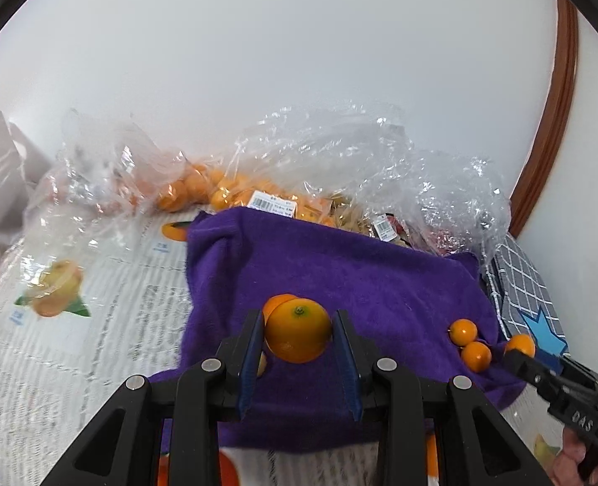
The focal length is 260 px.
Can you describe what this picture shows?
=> A black two-fingered gripper is at a round orange fruit over a purple cloth, with smaller orange fruits to the right and clear plastic bags of produce behind, against a pale wall.
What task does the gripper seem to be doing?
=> Picking up or placing fruit
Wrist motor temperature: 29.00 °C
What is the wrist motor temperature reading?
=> The wrist motor temperature is 29.00 °C.
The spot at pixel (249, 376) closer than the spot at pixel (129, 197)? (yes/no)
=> Yes.
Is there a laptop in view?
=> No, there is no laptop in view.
